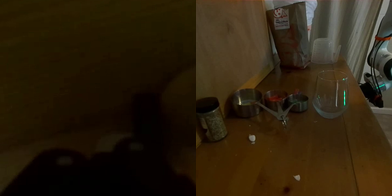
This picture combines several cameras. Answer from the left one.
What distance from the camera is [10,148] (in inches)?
7.17

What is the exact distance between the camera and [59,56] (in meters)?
0.186

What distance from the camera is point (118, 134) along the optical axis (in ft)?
0.581

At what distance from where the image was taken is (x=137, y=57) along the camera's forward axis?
18.4 cm

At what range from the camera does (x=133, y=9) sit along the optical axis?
187 mm

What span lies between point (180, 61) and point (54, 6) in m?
0.056

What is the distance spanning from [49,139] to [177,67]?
57 millimetres

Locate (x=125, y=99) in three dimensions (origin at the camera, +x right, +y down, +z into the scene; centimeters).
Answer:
(1.1, 0.1, 18.1)

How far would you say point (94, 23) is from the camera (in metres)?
0.187

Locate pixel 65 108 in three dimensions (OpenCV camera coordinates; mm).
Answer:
(-12, 4, 184)

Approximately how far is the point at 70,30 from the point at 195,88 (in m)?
0.057

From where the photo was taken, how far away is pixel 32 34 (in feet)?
0.616

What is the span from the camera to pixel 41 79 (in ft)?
0.608

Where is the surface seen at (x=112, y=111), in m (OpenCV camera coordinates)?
(0.006, 0.005, 0.182)

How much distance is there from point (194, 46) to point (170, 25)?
1.3 centimetres

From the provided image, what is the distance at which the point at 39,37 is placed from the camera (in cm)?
18.7

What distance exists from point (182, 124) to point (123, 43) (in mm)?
45
